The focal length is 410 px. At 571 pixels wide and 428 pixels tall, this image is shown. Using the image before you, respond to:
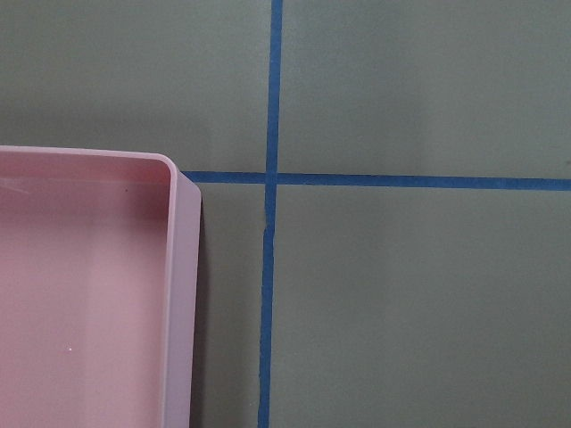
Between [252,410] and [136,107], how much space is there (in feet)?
0.973

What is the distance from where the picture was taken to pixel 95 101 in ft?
1.263

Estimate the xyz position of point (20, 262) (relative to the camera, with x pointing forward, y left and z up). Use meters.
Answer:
(0.378, 0.244, -0.046)

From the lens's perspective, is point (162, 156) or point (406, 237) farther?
point (406, 237)

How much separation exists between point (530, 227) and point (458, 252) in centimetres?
6.8

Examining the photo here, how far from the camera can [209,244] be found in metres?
0.377

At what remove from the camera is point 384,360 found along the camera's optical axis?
0.368m

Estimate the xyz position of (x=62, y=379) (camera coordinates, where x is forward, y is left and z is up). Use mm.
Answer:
(373, 203, -151)

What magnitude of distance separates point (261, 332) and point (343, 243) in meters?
0.108

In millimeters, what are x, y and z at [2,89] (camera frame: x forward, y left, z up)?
(388, 269, 117)

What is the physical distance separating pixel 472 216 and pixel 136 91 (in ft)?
1.074

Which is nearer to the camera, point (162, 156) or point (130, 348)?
point (162, 156)

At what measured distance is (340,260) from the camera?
0.372 meters

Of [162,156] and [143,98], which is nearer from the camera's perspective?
[162,156]

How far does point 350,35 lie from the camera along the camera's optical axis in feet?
1.242

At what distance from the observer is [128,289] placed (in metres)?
0.374

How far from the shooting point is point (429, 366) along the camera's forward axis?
367mm

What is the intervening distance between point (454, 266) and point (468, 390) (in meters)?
0.111

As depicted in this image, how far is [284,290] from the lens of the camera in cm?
37.3

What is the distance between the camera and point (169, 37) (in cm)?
38.4

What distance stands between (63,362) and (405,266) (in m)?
0.321
